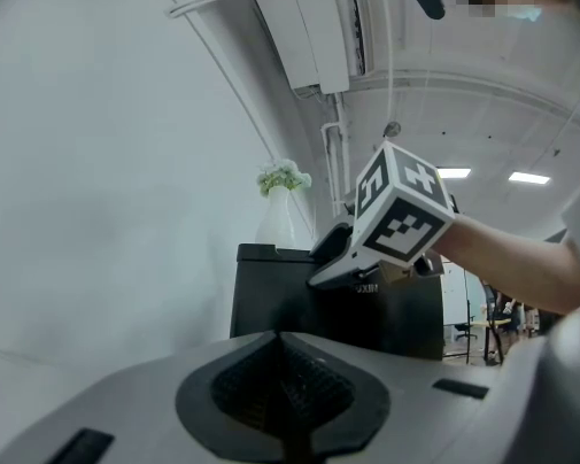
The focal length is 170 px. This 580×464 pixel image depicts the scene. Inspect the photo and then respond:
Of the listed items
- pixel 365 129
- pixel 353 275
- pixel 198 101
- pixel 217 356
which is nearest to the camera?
pixel 217 356

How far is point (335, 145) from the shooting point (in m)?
1.985

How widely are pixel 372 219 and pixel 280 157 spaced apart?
157.2 centimetres

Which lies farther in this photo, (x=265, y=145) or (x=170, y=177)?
(x=265, y=145)

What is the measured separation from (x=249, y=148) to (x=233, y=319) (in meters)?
0.939

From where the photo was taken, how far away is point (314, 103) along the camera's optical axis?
2.054 meters

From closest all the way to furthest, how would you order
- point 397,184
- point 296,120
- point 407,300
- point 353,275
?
point 397,184 → point 353,275 → point 407,300 → point 296,120

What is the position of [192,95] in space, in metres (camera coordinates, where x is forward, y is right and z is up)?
(0.509, -0.353, 0.520)

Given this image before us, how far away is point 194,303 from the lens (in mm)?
461

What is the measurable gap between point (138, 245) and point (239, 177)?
576 millimetres

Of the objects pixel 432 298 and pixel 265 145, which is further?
pixel 265 145

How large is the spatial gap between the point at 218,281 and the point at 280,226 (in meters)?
0.351

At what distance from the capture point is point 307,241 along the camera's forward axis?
7.861 feet

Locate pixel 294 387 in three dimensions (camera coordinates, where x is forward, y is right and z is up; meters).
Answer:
(0.079, 0.004, -0.090)

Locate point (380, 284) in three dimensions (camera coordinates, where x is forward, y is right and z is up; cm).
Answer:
(27.1, 15.5, -8.7)

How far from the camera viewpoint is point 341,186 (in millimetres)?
2687

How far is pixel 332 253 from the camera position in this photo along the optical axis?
0.920 ft

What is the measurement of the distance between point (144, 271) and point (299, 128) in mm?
2512

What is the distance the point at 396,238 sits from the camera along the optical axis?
0.438ft

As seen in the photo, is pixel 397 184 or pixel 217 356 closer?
pixel 217 356

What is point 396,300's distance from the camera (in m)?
0.261

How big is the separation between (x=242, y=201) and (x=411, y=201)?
782 millimetres

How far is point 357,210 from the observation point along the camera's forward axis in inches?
6.54
